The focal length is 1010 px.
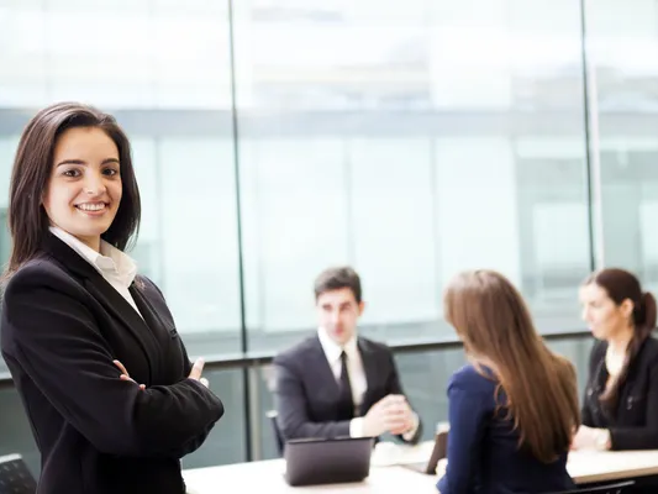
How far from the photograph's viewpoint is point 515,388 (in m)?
3.23

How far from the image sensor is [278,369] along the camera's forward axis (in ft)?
15.4

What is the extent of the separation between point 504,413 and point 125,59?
3130mm

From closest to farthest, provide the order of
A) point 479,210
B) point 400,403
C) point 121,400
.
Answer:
point 121,400, point 400,403, point 479,210

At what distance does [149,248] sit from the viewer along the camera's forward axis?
5.54 m

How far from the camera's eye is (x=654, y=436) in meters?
4.32

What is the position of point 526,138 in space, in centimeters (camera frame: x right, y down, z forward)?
(128, -70, 654)

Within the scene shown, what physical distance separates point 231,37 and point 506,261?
2.26 metres

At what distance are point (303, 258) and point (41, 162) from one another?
3.78 metres

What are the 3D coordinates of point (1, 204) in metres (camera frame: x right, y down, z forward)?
(-1.64, -0.21, 5.08)

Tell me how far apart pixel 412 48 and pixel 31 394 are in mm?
4499

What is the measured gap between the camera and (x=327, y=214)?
19.5 feet

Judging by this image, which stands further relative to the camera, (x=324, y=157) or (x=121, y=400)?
(x=324, y=157)

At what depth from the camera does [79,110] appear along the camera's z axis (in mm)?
2205

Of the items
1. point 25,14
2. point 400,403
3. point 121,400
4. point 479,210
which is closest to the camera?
point 121,400

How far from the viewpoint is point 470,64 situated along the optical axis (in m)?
6.38

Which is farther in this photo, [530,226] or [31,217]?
[530,226]

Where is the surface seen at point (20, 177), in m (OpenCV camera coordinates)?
(-0.66, -0.15, 2.17)

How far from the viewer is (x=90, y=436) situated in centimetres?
200

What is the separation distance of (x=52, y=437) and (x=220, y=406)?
39 centimetres

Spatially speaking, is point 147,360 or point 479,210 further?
point 479,210

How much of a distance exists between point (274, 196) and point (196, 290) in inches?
27.6

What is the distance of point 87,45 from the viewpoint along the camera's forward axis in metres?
5.32
